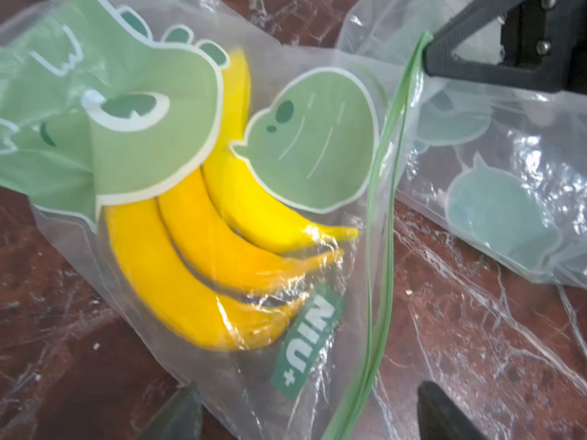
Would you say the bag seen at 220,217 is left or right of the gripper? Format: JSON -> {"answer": "left"}
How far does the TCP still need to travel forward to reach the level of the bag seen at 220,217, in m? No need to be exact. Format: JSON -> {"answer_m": 0.12}
